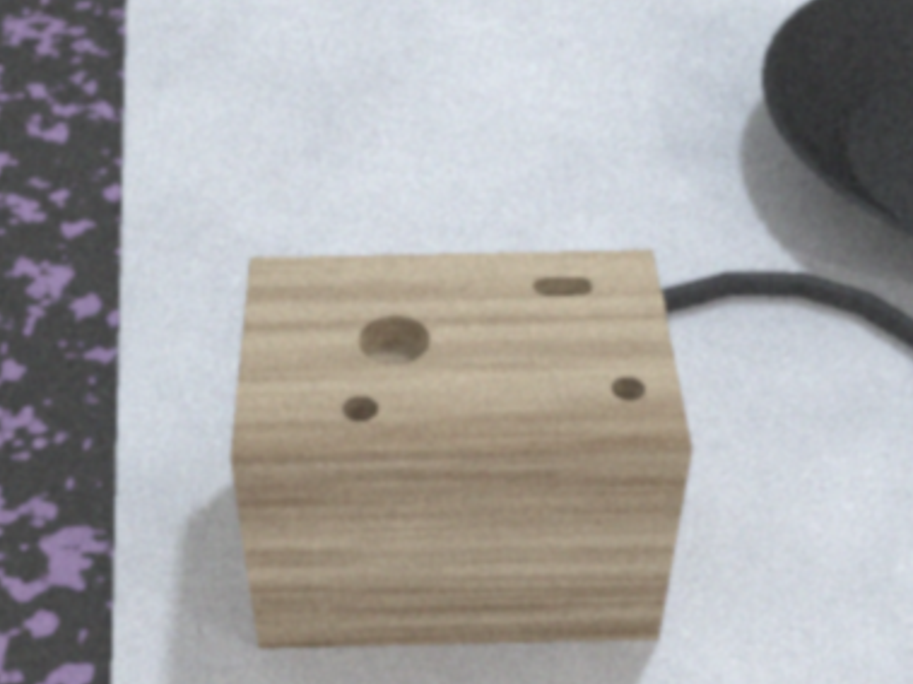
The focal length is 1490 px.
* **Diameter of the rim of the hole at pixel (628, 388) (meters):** 0.006
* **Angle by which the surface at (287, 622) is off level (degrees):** 90
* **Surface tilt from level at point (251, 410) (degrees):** 0
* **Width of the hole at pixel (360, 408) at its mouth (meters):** 0.006
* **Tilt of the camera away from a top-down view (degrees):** 47
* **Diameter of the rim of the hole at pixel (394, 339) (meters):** 0.013
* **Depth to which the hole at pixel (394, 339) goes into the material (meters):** 0.007
